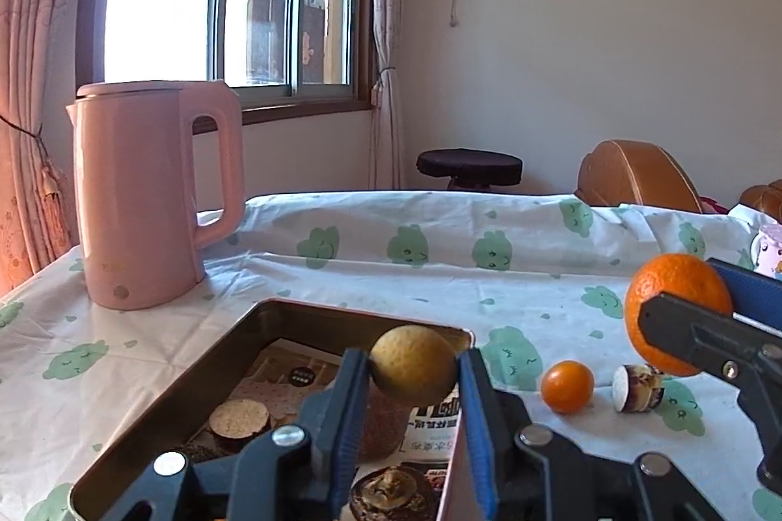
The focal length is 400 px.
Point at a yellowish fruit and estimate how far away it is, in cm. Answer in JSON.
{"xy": [410, 360], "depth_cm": 11.3}
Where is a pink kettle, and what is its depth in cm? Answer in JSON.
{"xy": [143, 236], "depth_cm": 30.9}
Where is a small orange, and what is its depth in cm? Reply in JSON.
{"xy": [566, 389], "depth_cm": 22.2}
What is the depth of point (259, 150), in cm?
146.6
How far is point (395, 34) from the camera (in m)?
2.122
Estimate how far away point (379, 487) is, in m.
0.153
